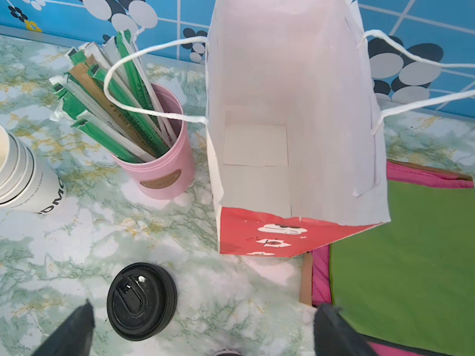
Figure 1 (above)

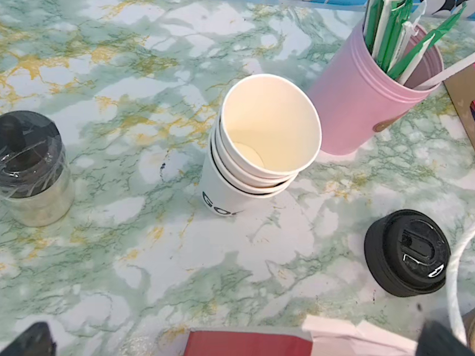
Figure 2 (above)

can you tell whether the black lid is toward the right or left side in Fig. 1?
Left.
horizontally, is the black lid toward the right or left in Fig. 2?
Right.
